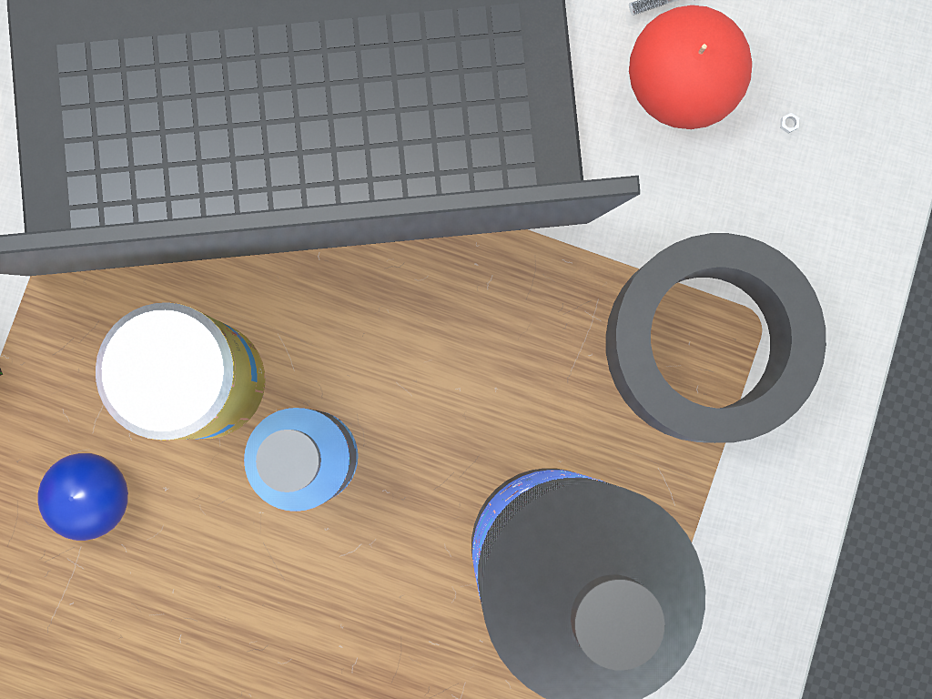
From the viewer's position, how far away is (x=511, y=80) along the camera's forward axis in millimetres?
760

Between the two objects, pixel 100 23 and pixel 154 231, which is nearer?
pixel 154 231

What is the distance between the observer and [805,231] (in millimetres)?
772

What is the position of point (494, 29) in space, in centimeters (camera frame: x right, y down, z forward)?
(1.6, -18.2, 76.1)

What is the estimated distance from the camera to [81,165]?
0.753 m

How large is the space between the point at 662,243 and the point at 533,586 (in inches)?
12.88

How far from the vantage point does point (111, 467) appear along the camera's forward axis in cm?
72.6

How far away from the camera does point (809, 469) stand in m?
0.763

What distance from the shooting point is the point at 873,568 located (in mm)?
1525

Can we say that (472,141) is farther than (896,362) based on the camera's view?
No

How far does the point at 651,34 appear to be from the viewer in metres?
0.727

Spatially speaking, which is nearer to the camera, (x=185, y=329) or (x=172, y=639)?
(x=185, y=329)

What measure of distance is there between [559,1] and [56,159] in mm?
299

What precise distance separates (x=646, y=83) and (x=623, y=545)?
326 millimetres

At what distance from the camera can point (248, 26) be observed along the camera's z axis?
0.760 meters

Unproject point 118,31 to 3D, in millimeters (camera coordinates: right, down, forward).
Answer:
(-197, -181, 759)

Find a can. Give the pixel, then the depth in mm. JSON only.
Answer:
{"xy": [178, 374], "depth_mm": 638}

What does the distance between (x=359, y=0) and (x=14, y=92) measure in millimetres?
203
